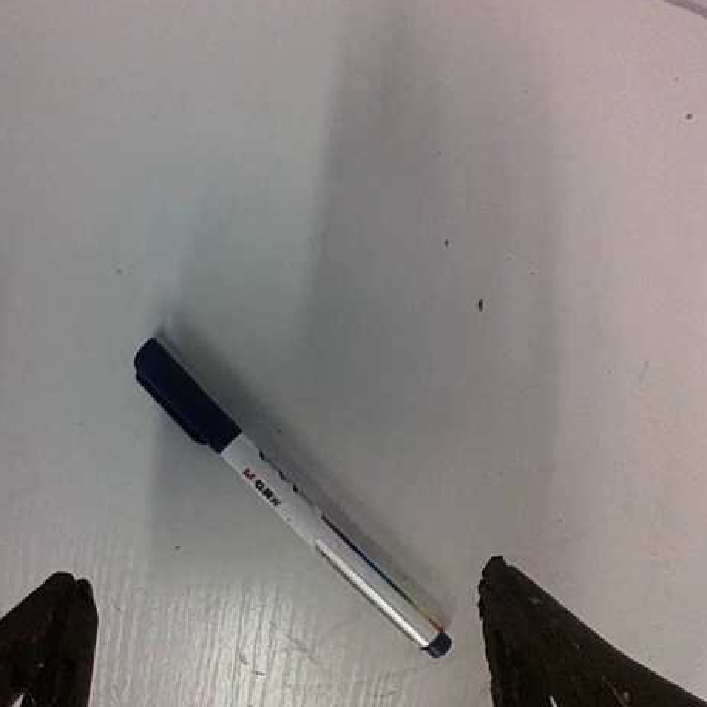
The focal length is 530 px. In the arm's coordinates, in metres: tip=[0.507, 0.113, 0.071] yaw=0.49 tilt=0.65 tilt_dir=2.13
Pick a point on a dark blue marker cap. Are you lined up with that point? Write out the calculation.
Dark blue marker cap: pixel (161, 374)
Going straight down, the gripper lands at: (299, 536)
Gap right in the image ≈ -0.044 m
Gap up in the image ≈ 0.052 m
Image right, in the arm's axes = (cos(yaw), sin(yaw)) = (cos(0.49), sin(0.49)) = (0.882, 0.471)
Image up, in the arm's axes = (-sin(yaw), cos(yaw)) = (-0.471, 0.882)
Move = gap right × image right + gap up × image up = -0.044 × (0.882, 0.471) + 0.052 × (-0.471, 0.882) = (-0.063, 0.025) m
Target = tip + move = (0.507, 0.113) + (-0.063, 0.025) = (0.444, 0.138) m
Length of the move = √((-0.063)² + 0.025²) = 0.068 m
Lined up (within 0.02 m)? 0.068 ≥ 0.02, so no
